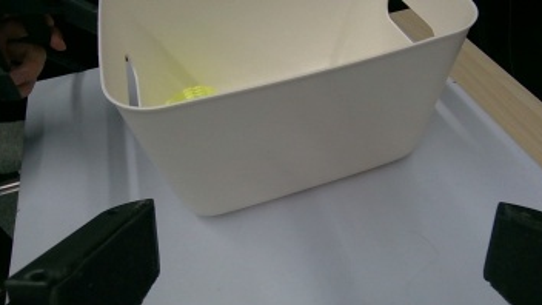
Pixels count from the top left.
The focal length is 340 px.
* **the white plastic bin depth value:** 8.0 in
